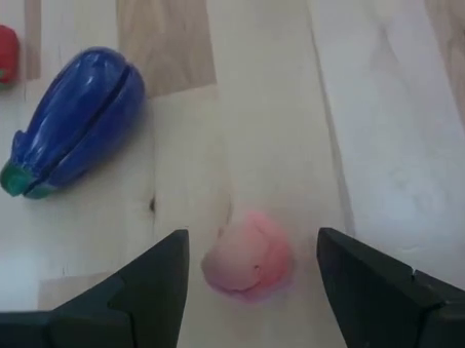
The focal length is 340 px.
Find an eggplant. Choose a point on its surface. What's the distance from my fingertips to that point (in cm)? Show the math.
Where the fingertips would meet: pixel (255, 240), depth: about 10.9 cm
Eggplant: pixel (80, 119), depth: about 12.6 cm
Ahead = object depth - fingertip depth = 12.6 - 10.9 = 1.7 cm
Right of the fingertips: about -6.5 cm
Down from the fingertips: about -4.3 cm
Distance = sqrt(ahead^2 + right^2 + down^2) = sqrt(1.7^2 + (-6.5)^2 + (-4.3)^2) = 8.0 cm
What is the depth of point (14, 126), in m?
0.167
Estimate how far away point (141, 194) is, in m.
0.143
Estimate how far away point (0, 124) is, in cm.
16.9
